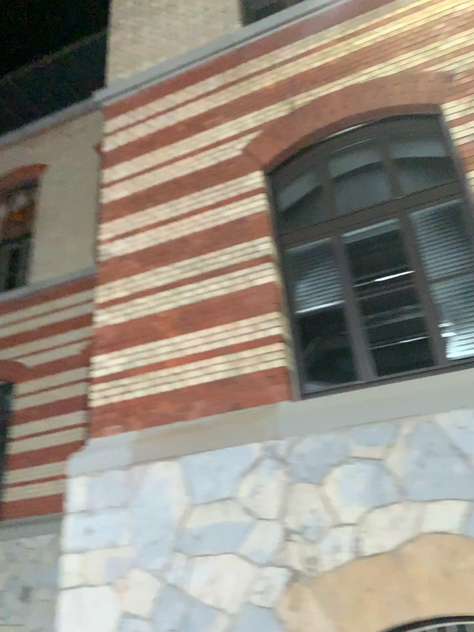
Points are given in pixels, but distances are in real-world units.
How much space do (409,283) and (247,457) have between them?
76.4 inches

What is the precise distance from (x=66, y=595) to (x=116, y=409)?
149 centimetres

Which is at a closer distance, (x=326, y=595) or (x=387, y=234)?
(x=326, y=595)

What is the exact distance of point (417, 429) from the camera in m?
3.53

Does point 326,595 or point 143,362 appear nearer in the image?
point 326,595

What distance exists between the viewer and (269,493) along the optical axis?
148 inches

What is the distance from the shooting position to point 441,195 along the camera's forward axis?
4.55m

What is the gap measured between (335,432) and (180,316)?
1.86 metres

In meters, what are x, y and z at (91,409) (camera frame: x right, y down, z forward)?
(-1.34, 0.93, 4.89)

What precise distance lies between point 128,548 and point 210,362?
5.16 ft

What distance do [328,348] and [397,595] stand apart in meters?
1.90

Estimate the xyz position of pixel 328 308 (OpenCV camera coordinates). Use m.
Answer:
(0.80, -0.01, 4.57)

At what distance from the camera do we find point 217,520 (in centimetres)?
383

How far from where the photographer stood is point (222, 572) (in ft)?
12.0

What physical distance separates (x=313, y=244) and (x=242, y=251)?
2.18 feet

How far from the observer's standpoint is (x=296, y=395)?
4.21m

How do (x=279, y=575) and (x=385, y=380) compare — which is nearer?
(x=279, y=575)

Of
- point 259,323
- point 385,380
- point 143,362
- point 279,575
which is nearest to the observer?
point 279,575

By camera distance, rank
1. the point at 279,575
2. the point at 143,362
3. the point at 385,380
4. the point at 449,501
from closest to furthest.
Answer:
the point at 449,501 < the point at 279,575 < the point at 385,380 < the point at 143,362

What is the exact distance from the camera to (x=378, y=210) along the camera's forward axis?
15.6 ft

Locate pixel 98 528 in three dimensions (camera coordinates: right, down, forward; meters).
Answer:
(-1.09, 1.74, 4.21)

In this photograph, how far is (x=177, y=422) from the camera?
14.5ft

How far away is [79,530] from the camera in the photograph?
4277mm
